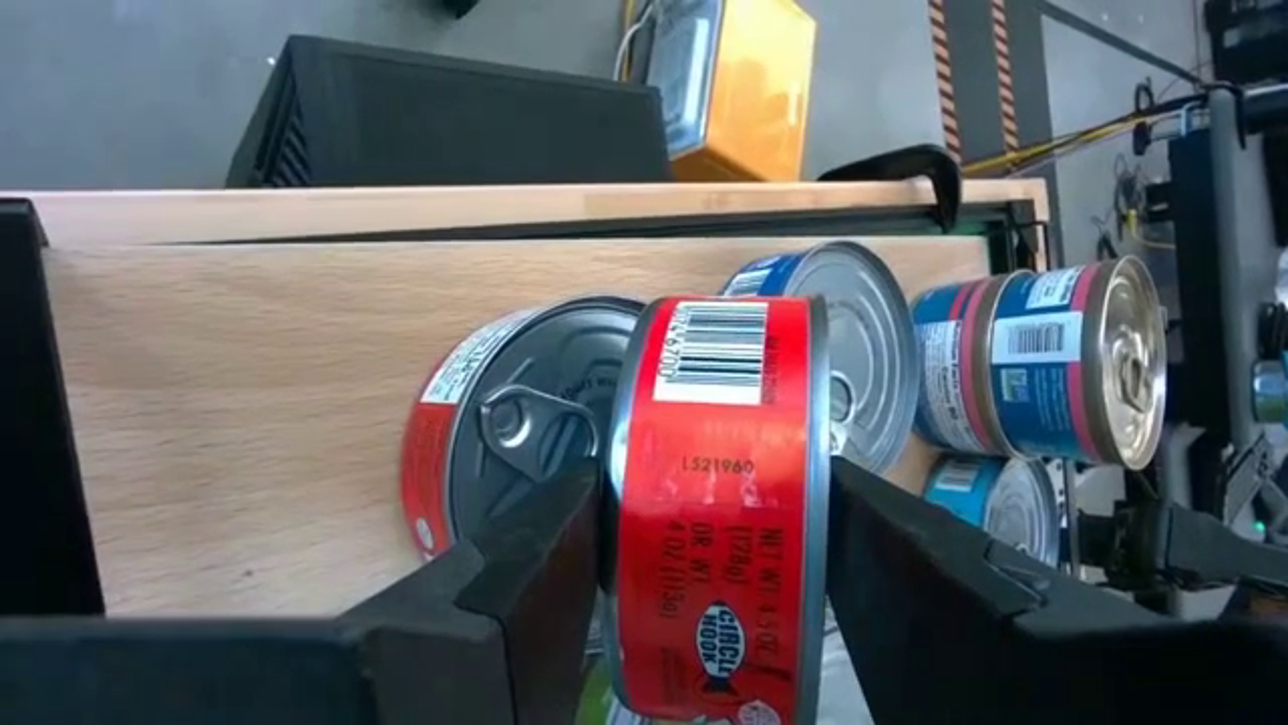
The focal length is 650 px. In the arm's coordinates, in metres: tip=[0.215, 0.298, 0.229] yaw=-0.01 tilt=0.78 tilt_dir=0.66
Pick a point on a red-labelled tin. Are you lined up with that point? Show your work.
Red-labelled tin: pixel (719, 502)
Spot straight below the gripper: (499, 465)
Error right in the image ~ -0.011 m (measured parallel to the ground, though from here the point appears right of the landing spot)
Error up in the image ~ -0.002 m
Image right, in the arm's axes = (cos(yaw), sin(yaw)) = (cos(-0.01), sin(-0.01)) = (1.000, -0.010)
Image up, in the arm's axes = (-sin(yaw), cos(yaw)) = (0.010, 1.000)
Move = error right * image right + error up * image up = -0.011 * (1.000, -0.010) + (-0.002) * (0.010, 1.000) = (-0.011, -0.002) m
New position = tip + move = (0.215, 0.298) + (-0.011, -0.002) = (0.204, 0.296) m
Distance to move = sqrt((-0.011)**2 + (-0.002)**2) = 0.011 m
Lined up (within 0.02 m)? 0.011 < 0.02, so yes
